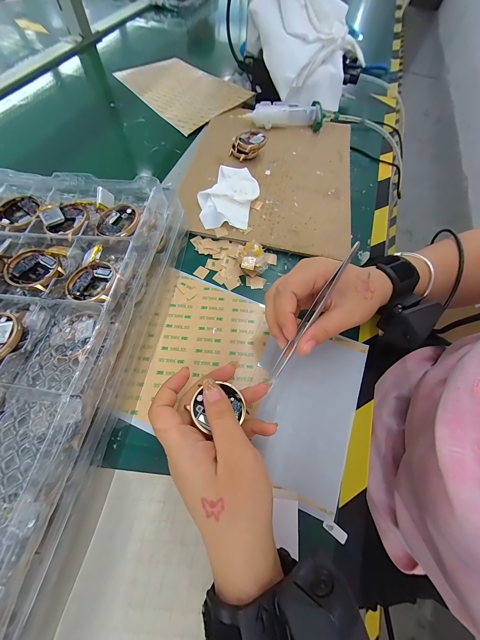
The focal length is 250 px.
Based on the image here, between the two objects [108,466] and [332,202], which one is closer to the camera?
[108,466]

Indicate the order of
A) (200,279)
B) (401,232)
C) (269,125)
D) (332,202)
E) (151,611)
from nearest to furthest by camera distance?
(151,611)
(200,279)
(332,202)
(269,125)
(401,232)

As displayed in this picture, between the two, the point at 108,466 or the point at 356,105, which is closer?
the point at 108,466

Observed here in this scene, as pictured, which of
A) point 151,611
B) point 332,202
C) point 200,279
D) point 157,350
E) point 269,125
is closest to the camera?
point 151,611

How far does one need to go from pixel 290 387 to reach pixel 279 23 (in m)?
0.60

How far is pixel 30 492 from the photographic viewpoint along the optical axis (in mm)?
151

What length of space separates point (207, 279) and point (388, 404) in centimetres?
28.6

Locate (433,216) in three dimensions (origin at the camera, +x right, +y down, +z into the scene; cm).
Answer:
(116.0, -61.9, 146.9)

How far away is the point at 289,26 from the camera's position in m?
0.42

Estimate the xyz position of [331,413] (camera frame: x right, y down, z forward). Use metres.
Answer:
(0.090, 0.092, 0.241)

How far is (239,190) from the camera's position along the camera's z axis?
349 mm

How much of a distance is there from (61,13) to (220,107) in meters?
0.50

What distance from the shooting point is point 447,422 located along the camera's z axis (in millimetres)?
192

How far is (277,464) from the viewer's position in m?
0.22

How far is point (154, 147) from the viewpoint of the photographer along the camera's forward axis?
43.2 cm

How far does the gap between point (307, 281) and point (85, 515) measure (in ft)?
0.83

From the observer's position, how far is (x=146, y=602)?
0.571 feet

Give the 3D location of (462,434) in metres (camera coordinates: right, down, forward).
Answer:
(0.166, 0.085, 0.183)

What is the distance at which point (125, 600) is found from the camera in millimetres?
173

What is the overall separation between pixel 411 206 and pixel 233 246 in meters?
1.63

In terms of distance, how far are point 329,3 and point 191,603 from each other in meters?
0.83

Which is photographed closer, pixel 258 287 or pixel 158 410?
pixel 158 410

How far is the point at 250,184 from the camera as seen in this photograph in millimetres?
355
